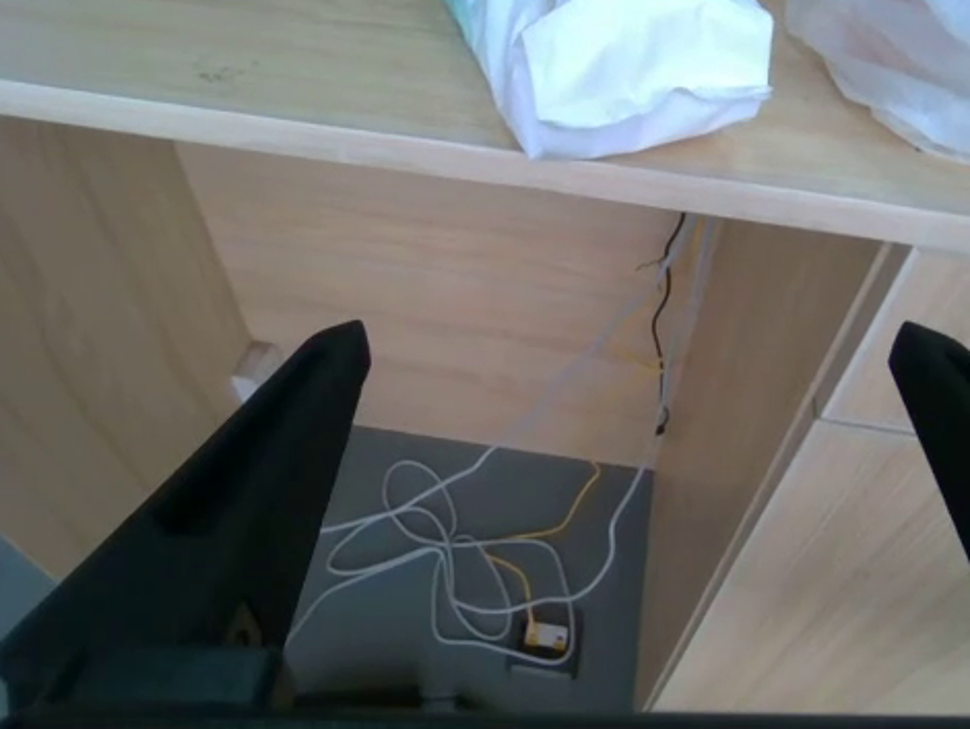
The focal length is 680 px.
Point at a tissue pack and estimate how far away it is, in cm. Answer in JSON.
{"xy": [628, 56], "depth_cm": 26.8}
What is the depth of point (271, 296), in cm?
101.6
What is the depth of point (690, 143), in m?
0.308
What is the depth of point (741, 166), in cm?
30.0
